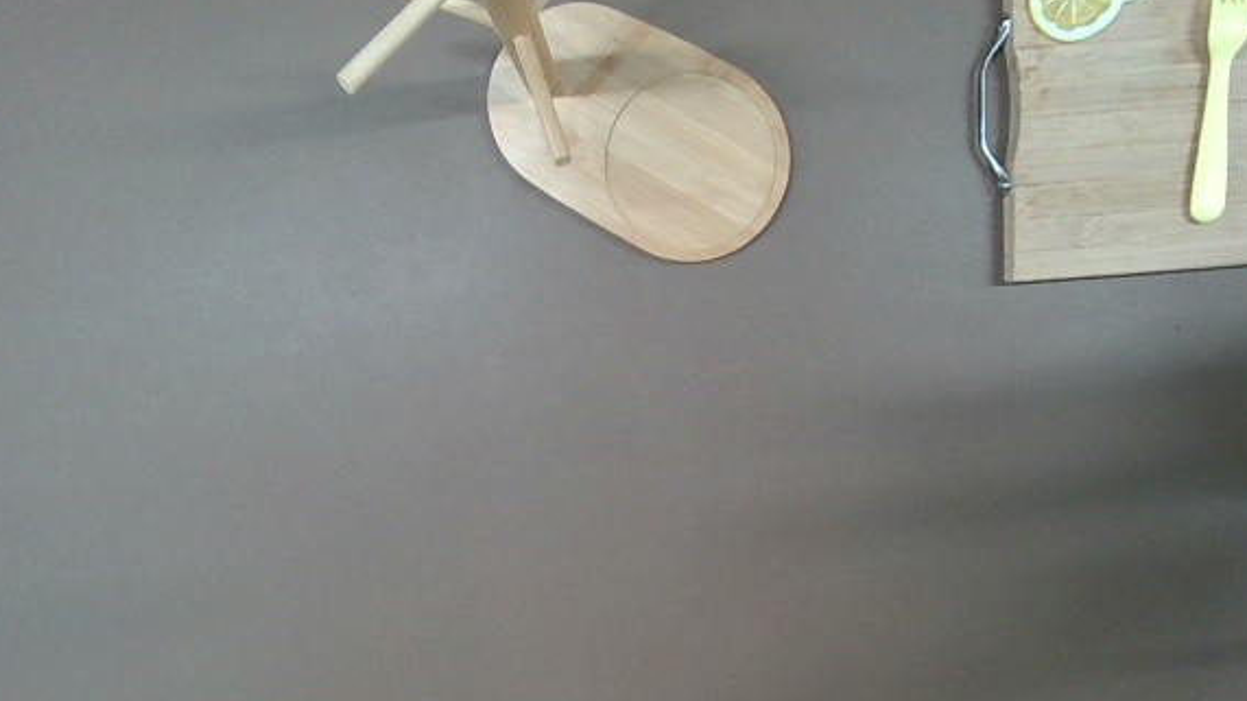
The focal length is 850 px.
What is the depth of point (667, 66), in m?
0.577
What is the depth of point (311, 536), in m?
0.644
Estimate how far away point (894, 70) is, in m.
0.585
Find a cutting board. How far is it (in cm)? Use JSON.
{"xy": [1106, 105], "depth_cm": 57.0}
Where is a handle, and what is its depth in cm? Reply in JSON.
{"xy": [1213, 149], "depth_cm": 56.9}
